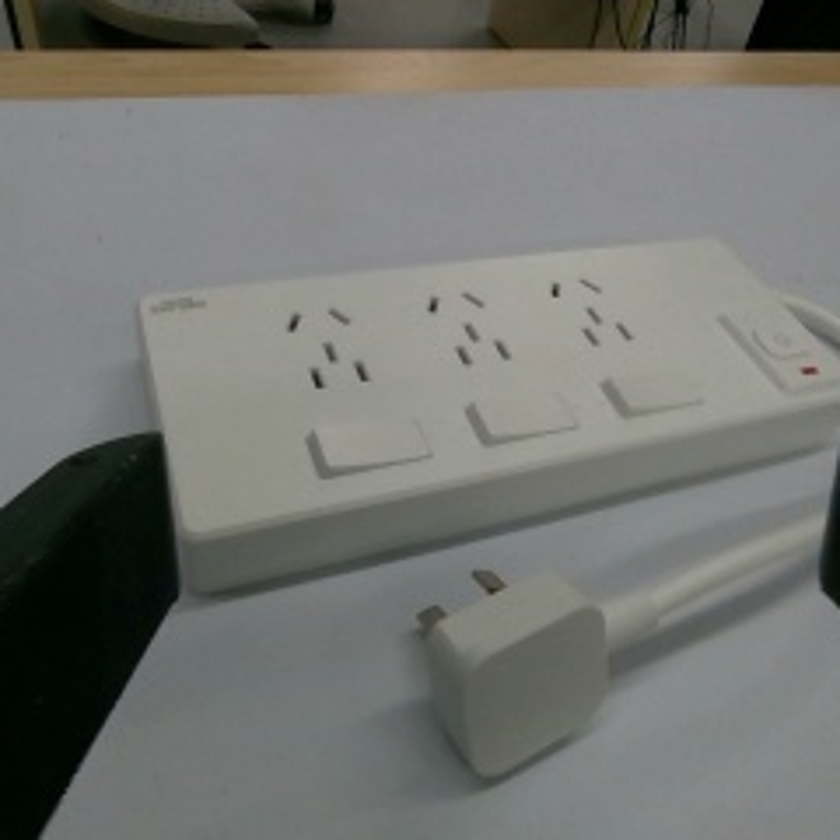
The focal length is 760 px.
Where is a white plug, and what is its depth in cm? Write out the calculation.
Pixel: (516, 652)
Edge pixels: (437, 710), (595, 606)
Span in pixels = √((595 − 437)² + (710 − 606)²) = 189 px
Actual span ≈ 4.0 cm
Distance from the camera = focal length × actual span / span in pixels = 760 × 4.0 / 189 = 16.1 cm
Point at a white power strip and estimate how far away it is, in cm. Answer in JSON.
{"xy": [407, 407], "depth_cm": 20.4}
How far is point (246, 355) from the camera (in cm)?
20.8
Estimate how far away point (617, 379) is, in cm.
22.1
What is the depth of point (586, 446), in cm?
20.6
